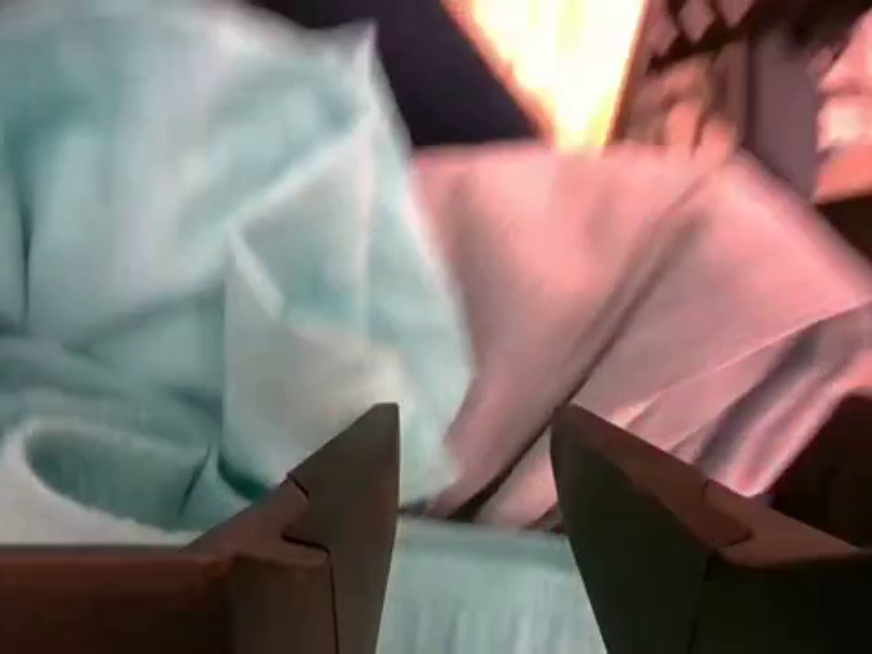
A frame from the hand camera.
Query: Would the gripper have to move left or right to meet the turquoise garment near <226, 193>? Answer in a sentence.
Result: In the photo, the turquoise garment near <226, 193> is found to the left of the gripper.
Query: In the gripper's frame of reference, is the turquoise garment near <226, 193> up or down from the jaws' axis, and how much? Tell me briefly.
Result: Move the gripper 3.9 centimeters up.
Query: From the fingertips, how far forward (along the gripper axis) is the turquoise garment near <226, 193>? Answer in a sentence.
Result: The approach depth from the fingertips to the turquoise garment near <226, 193> is about 4.4 centimeters.
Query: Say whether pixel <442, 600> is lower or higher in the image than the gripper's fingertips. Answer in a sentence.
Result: In the image, pixel <442, 600> appears lower than the gripper's fingertips.
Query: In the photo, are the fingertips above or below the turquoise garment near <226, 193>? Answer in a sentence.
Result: The fingertips appear below the turquoise garment near <226, 193> in the photo.
